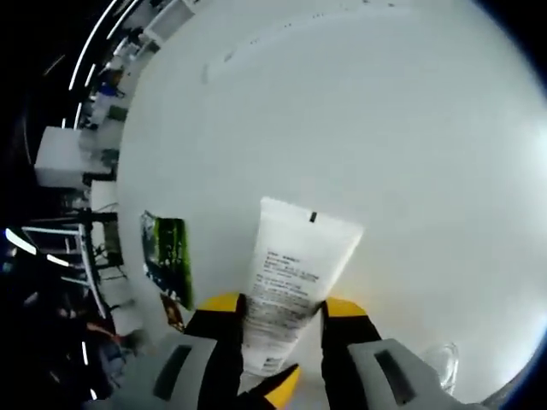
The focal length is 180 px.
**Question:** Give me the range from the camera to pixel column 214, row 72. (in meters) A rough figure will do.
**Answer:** 0.17

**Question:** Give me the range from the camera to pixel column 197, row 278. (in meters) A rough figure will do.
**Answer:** 0.18

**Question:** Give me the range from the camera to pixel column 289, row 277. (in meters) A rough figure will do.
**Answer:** 0.10

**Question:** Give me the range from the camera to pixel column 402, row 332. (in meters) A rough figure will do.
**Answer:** 0.09

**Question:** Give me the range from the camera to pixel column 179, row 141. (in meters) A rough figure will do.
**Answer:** 0.19

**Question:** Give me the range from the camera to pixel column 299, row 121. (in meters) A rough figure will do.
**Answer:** 0.13

